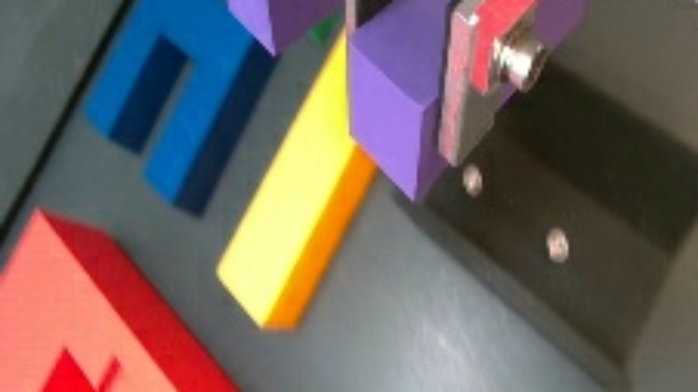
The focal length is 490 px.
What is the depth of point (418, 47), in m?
0.144
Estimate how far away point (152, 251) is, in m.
0.330
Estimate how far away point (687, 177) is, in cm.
21.3
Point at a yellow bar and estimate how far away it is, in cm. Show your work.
Pixel: (301, 214)
Edge pixels: (274, 165), (356, 208)
Size in the image = √((356 - 274)² + (208 - 165)²) = 93 px
Actual size ≈ 5.1 cm
Distance from the camera = focal length × actual size / size in the image = 490 × 5.1 / 93 = 26.9 cm
